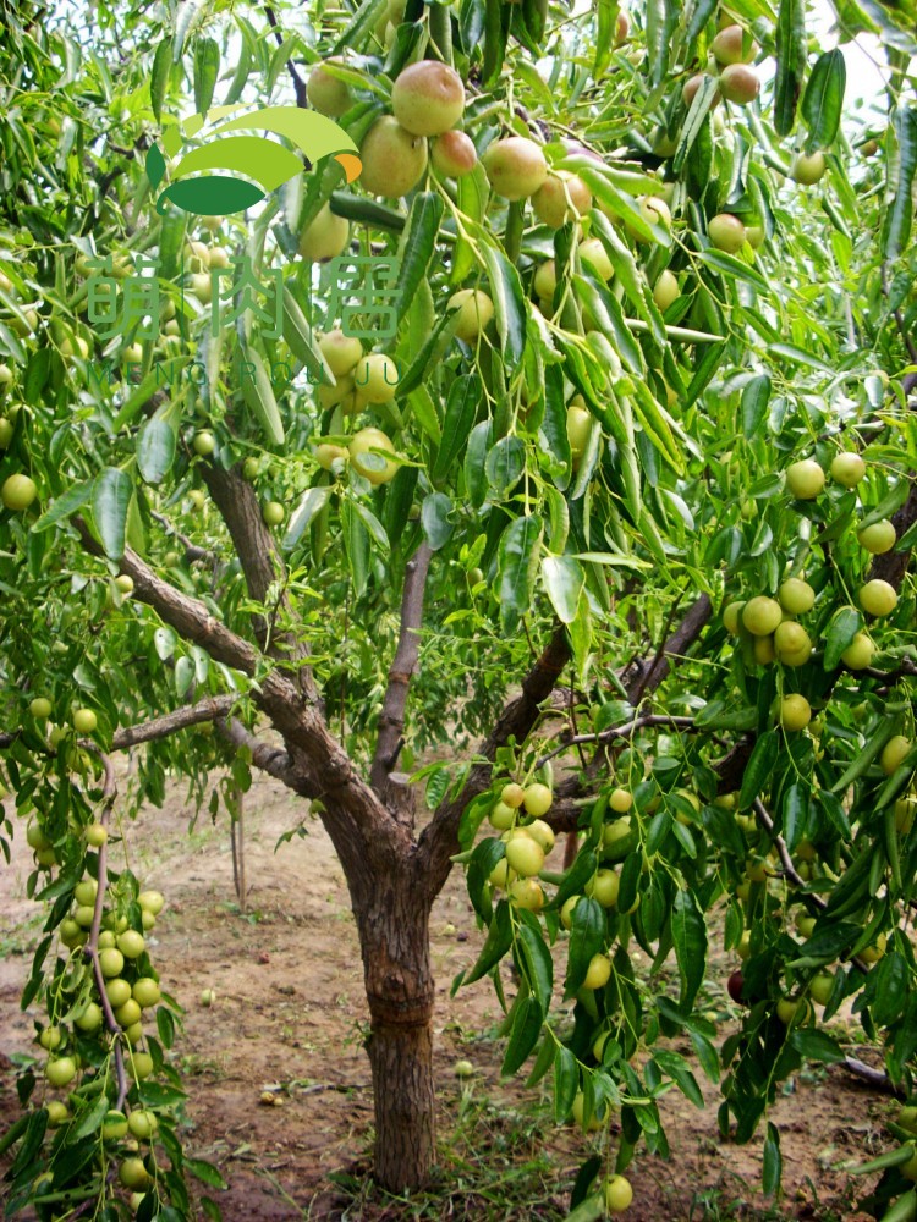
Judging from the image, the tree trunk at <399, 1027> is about 0.47 m long.
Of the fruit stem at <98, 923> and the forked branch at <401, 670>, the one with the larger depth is the forked branch.
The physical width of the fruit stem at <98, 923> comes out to 0.01 m.
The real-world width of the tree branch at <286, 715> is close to 0.06 m.
